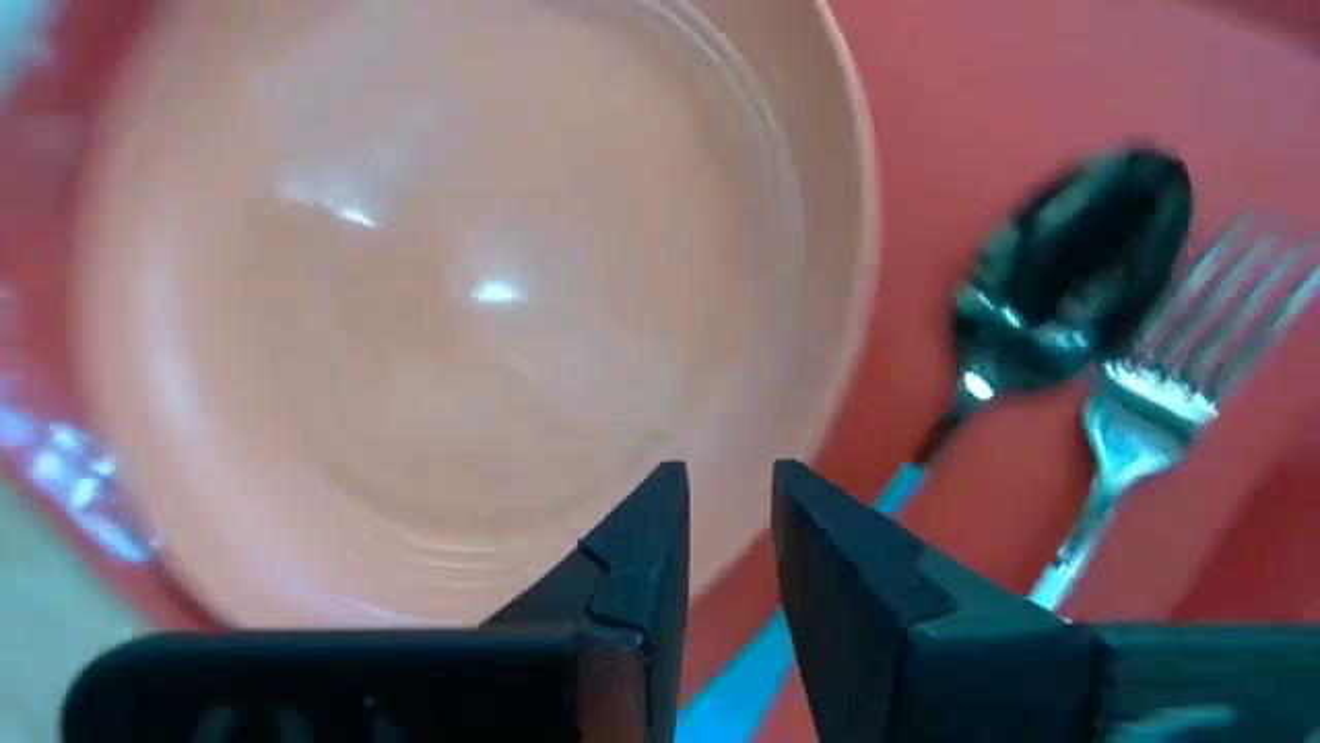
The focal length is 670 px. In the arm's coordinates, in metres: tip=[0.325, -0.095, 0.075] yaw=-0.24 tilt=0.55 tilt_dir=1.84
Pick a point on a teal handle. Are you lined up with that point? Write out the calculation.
Teal handle: at (716, 708)
Spot straight below the gripper: (796, 471)
Error right in the picture ≈ -0.023 m
Error up in the picture ≈ -0.066 m
Picture right, in the arm's axes = (cos(yaw), sin(yaw)) = (cos(-0.24), sin(-0.24)) = (0.971, -0.238)
Picture up, in the arm's axes = (-sin(yaw), cos(yaw)) = (0.238, 0.971)
Move = error right * picture right + error up * picture up = -0.023 * (0.971, -0.238) + (-0.066) * (0.238, 0.971) = (-0.038, -0.059) m
Goal = tip + move = (0.325, -0.095) + (-0.038, -0.059) = (0.287, -0.154) m
Distance to move = sqrt((-0.038)^2 + (-0.059)^2) = 0.070 m
Lined up (within 0.02 m)? 0.070 >= 0.02, so no
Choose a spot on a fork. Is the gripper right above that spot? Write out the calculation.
Fork: at (1222, 318)
Spot straight below the gripper: (796, 471)
Error right in the picture ≈ 0.105 m
Error up in the picture ≈ 0.039 m
Picture right, in the arm's axes = (cos(yaw), sin(yaw)) = (cos(-0.24), sin(-0.24)) = (0.971, -0.238)
Picture up, in the arm's axes = (-sin(yaw), cos(yaw)) = (0.238, 0.971)
Move = error right * picture right + error up * picture up = 0.105 * (0.971, -0.238) + 0.039 * (0.238, 0.971) = (0.111, 0.013) m
Goal = tip + move = (0.325, -0.095) + (0.111, 0.013) = (0.436, -0.082) m
Distance to move = sqrt(0.111^2 + 0.013^2) = 0.112 m
Lined up (within 0.02 m)? 0.112 >= 0.02, so no
